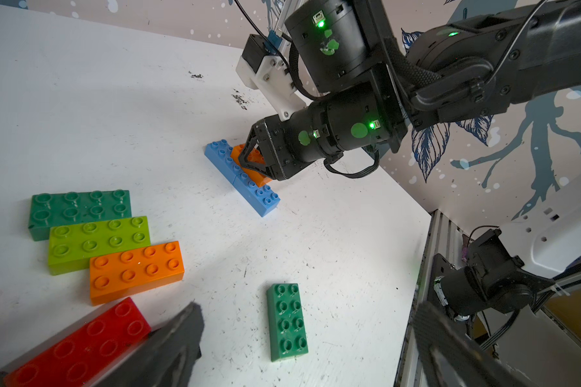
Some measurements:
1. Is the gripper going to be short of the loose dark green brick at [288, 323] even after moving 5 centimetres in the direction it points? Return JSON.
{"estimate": true}
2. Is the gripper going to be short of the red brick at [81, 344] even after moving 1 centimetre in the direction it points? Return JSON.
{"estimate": true}
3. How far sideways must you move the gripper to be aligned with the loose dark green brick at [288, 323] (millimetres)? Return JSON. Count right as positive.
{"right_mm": -20}
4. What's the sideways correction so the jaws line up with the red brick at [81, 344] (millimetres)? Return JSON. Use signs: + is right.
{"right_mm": -150}
